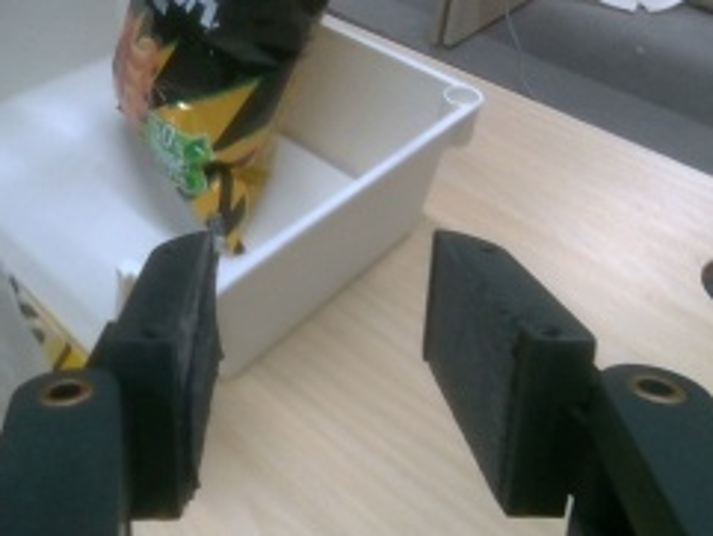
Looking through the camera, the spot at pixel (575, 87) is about 168.0 cm away.
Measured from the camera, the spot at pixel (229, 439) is 26.7 cm away.
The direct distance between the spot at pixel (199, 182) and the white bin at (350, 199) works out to 9.6 cm.
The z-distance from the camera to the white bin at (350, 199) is 25.9 cm.
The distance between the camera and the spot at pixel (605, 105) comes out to 163.6 cm.
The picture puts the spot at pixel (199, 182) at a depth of 31.5 cm.
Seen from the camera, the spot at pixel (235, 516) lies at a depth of 24.5 cm.
